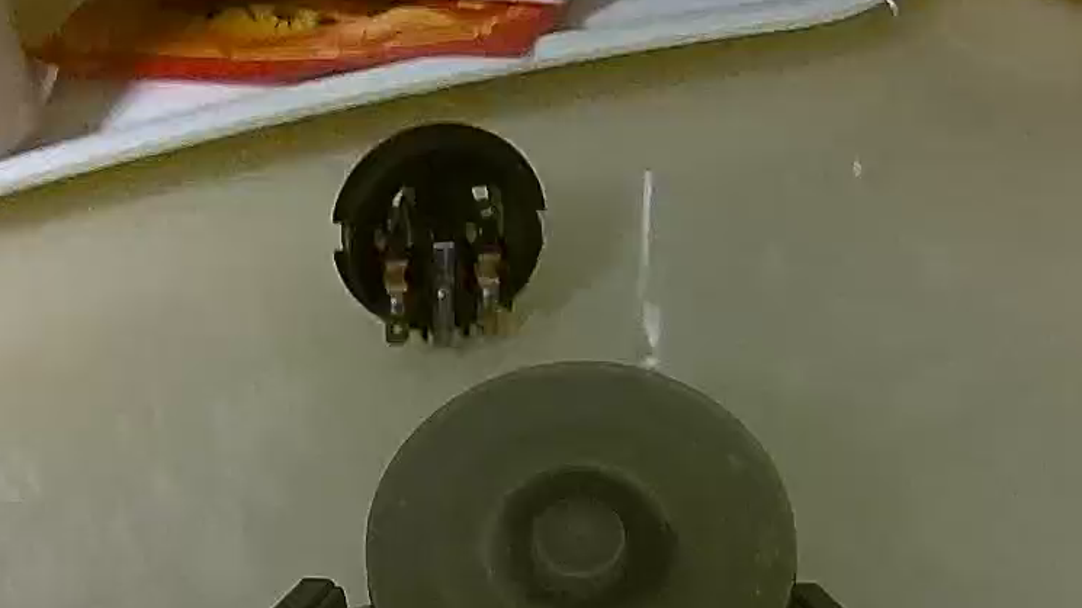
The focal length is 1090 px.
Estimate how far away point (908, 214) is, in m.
0.233
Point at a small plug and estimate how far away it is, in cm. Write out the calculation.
Location: (440, 245)
Edges: (438, 124), (438, 344)
Apparent span = 344 - 124 = 220 px
Actual span: about 4.2 cm
Distance = focal length * actual span / apparent span = 1090 * 4.2 / 220 = 20.8 cm
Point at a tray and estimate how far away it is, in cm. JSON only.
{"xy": [723, 13], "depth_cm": 24.6}
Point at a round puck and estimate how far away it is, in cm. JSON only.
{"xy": [581, 572], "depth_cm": 14.1}
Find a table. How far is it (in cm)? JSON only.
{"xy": [1014, 427], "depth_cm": 19.8}
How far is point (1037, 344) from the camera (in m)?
0.210
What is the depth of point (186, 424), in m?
0.202
